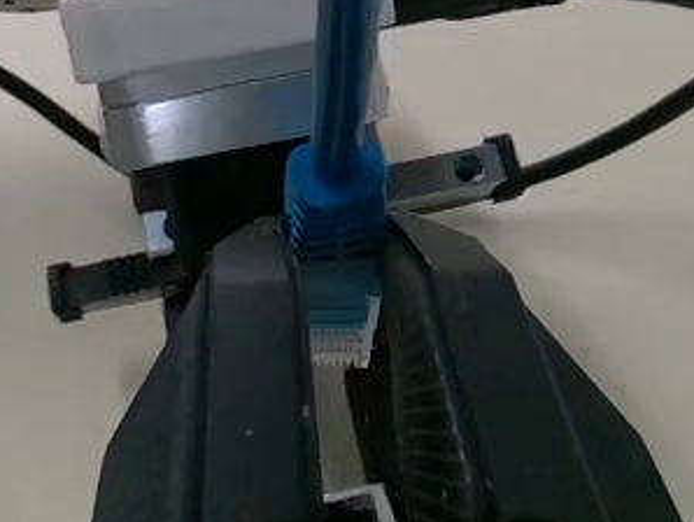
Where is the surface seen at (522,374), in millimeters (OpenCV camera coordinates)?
(13, 8, 71)

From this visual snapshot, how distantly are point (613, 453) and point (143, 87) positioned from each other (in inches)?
4.25

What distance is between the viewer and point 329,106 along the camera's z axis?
81 millimetres

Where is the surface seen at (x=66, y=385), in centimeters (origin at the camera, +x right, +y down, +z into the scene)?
(-7.2, 3.2, 23.3)

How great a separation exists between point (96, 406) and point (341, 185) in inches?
6.22

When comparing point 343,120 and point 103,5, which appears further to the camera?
point 103,5

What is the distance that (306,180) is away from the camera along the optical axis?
0.291 feet

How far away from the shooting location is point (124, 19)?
5.75 inches

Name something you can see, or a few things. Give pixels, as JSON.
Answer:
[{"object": "blue cable", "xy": [341, 210]}]

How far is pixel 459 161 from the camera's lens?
0.598 ft

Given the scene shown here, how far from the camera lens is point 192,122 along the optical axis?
155 millimetres

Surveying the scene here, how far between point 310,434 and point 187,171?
0.355ft

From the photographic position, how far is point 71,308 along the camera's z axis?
200 mm

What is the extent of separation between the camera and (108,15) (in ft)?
0.48

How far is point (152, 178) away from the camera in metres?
0.17

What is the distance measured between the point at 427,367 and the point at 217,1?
0.306 ft
